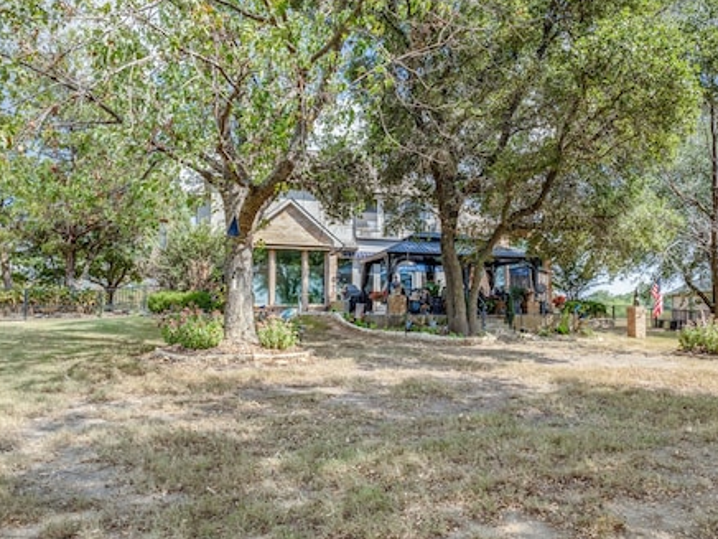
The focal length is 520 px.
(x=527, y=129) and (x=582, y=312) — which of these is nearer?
(x=527, y=129)

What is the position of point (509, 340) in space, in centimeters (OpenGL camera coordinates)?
(447, -209, -1490)

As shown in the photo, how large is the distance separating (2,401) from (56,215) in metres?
18.1

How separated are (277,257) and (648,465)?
19.2 metres

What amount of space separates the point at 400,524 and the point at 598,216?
12688 millimetres

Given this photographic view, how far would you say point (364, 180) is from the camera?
46.0 ft

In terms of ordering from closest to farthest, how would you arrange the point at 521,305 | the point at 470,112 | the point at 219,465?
the point at 219,465 < the point at 470,112 < the point at 521,305

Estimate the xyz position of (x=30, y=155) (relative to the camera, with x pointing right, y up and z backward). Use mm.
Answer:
(-4828, 1671, -8283)

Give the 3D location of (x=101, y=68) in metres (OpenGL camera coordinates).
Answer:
(-3.10, 2.44, -6.76)

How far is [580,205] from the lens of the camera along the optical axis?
45.1ft

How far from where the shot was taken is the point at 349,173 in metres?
13.7

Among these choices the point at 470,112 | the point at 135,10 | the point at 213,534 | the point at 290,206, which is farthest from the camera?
the point at 290,206

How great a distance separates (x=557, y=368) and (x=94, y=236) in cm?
2803

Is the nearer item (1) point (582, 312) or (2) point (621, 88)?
(2) point (621, 88)

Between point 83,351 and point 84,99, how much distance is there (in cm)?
609

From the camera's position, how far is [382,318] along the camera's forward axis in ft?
59.0

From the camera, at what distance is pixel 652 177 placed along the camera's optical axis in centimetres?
1599

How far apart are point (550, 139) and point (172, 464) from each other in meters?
10.7

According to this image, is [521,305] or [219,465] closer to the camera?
[219,465]

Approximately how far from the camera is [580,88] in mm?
9753

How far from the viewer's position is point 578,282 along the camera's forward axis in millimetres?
34214

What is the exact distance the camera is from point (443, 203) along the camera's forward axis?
46.3 feet

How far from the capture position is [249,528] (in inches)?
118
